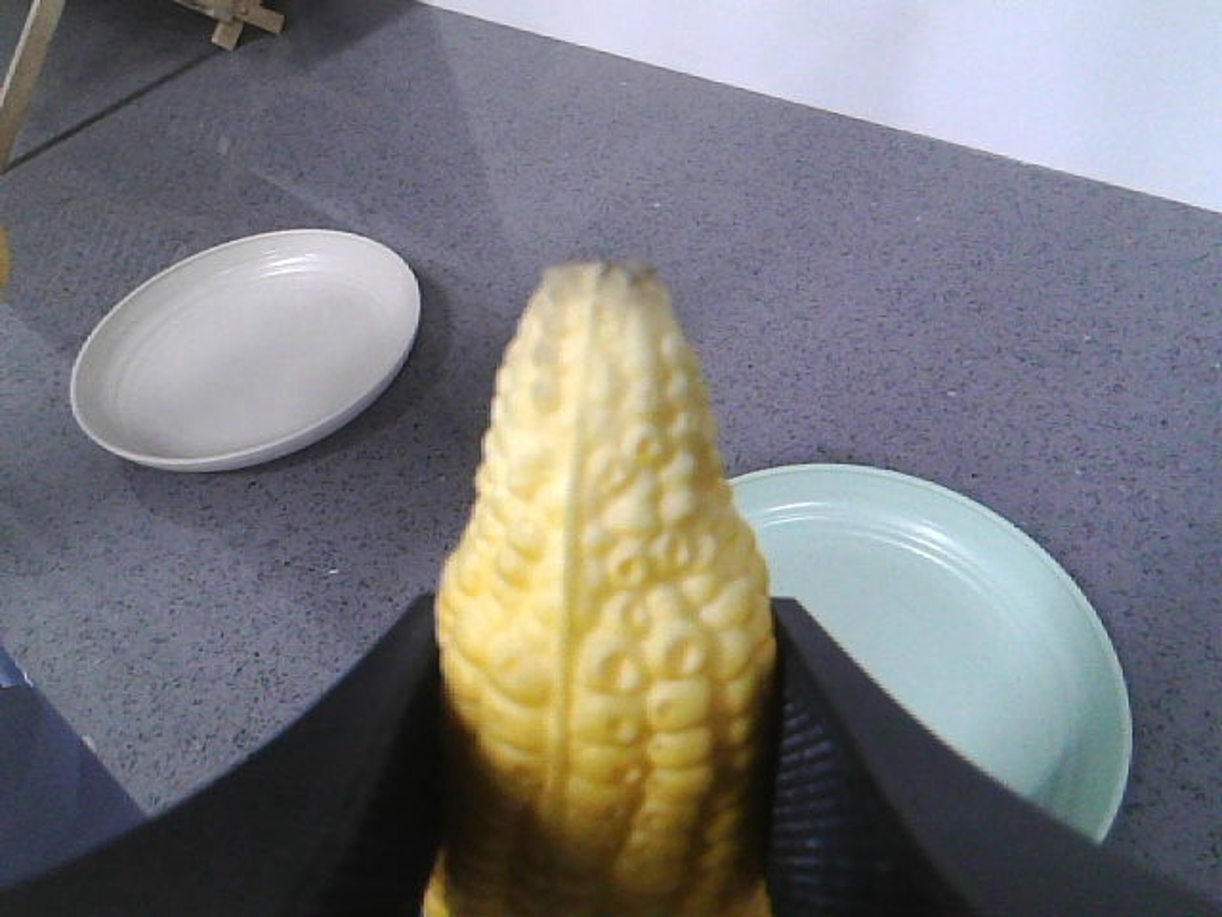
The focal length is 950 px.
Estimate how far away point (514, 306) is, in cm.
62.6
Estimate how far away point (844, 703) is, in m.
0.09
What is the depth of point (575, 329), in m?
0.09
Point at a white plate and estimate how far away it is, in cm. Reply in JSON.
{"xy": [249, 344], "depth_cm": 59.2}
